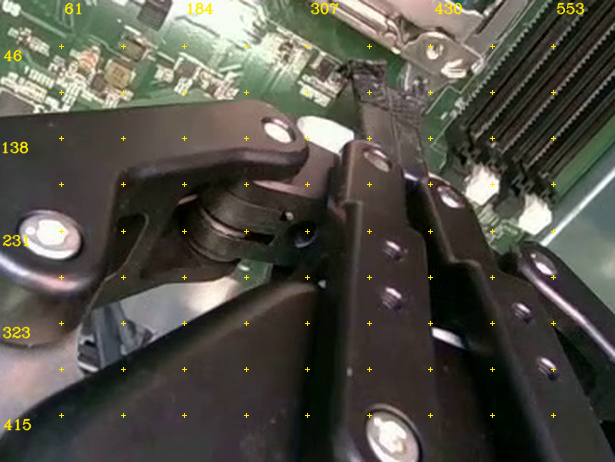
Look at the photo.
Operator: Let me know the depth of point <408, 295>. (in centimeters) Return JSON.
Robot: {"result_cm": 9}
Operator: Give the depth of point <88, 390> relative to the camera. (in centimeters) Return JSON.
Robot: {"result_cm": 6}
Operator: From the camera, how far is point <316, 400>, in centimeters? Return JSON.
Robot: {"result_cm": 7}
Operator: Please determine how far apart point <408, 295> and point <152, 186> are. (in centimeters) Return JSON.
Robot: {"result_cm": 4}
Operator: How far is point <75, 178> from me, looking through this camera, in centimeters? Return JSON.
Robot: {"result_cm": 8}
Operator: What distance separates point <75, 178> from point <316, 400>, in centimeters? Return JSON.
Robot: {"result_cm": 4}
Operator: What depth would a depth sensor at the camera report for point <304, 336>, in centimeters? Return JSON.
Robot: {"result_cm": 8}
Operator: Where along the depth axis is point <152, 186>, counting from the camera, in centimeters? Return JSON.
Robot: {"result_cm": 9}
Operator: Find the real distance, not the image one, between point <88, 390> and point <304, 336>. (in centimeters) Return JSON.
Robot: {"result_cm": 3}
